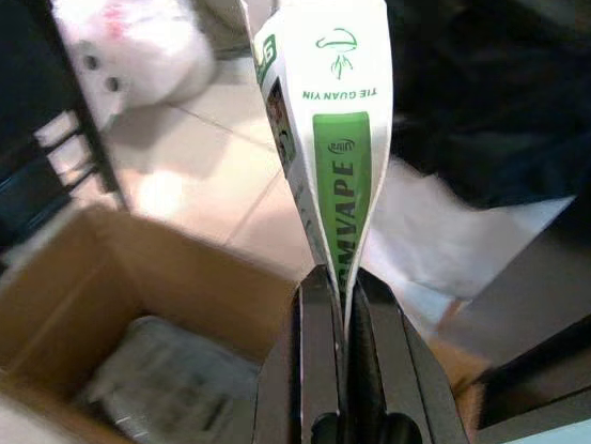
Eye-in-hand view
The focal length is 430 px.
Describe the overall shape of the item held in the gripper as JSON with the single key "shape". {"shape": "long and narrow"}
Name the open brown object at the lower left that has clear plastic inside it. It is an open cardboard box.
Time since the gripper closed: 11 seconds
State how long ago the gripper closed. 11 seconds ago
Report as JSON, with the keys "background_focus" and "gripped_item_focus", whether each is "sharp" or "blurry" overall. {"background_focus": "blurry", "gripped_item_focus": "sharp"}
does the green-and-white packet at (336, 142) exceed 5 cm in distance from the camera Yep.
